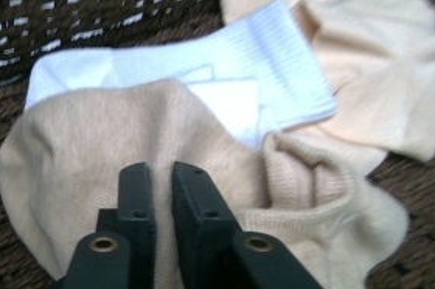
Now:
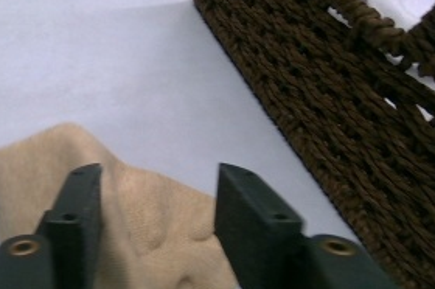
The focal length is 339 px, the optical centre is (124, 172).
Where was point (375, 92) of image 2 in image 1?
out of view
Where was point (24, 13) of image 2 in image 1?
out of view
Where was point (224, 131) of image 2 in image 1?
out of view
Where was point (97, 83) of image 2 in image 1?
out of view
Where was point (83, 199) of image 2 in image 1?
on the gripper
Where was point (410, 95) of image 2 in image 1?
out of view
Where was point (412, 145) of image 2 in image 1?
out of view
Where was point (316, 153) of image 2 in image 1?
out of view
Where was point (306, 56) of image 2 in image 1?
out of view
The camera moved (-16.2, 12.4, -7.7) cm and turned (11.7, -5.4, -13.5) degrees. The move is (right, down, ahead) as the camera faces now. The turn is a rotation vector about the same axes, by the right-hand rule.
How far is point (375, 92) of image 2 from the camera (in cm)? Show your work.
In image 1: out of view, so can't triangulate
Depth by eye ~ 13.7 cm
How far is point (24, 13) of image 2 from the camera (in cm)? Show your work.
In image 1: out of view, so can't triangulate
Depth by eye ~ 25.2 cm
